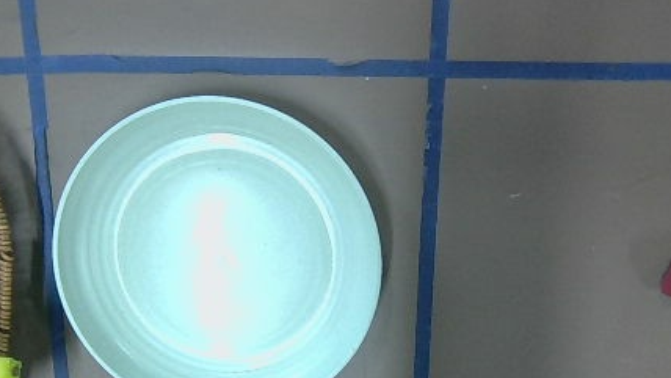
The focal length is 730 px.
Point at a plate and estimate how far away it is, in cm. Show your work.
Position in the image: (218, 245)
Opposite edges: (54, 257), (380, 257)
Span in pixels = 380 − 54 = 326 px
True span ≈ 19.7 cm
Distance = focal length × true span ÷ span in pixels = 730 × 19.7 ÷ 326 = 44.1 cm
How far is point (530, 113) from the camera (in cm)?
43.2
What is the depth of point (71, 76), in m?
0.438
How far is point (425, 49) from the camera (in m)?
0.425
